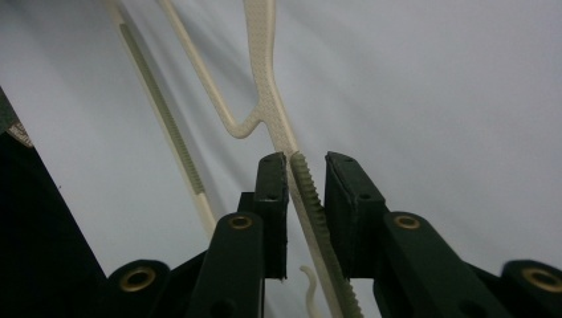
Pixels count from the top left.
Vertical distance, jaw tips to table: 0.06 m
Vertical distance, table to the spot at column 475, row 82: 0.00 m
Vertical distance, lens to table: 0.17 m
